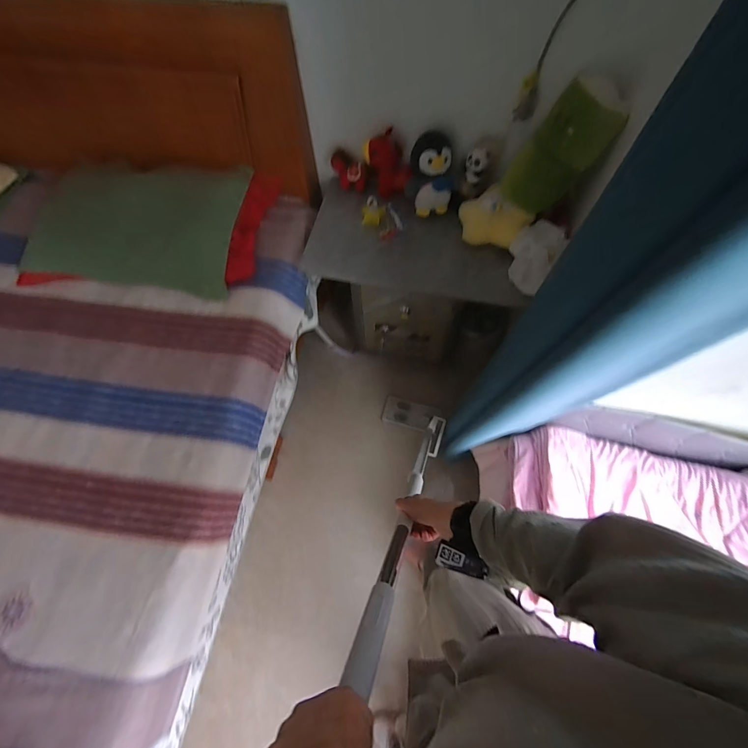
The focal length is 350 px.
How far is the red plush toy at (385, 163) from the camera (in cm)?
112.8
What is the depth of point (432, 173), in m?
1.05
